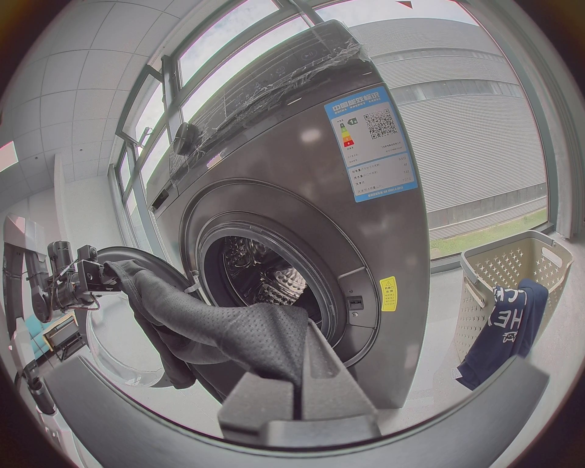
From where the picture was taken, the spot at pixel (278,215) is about 21 centimeters away.
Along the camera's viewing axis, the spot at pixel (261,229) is 22 centimeters out.
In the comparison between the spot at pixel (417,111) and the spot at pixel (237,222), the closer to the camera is the spot at pixel (237,222).
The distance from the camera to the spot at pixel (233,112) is 17 centimeters.
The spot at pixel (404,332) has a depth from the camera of 18 centimeters.
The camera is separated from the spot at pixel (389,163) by 13 centimeters.
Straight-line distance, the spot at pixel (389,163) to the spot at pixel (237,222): 22 centimeters.
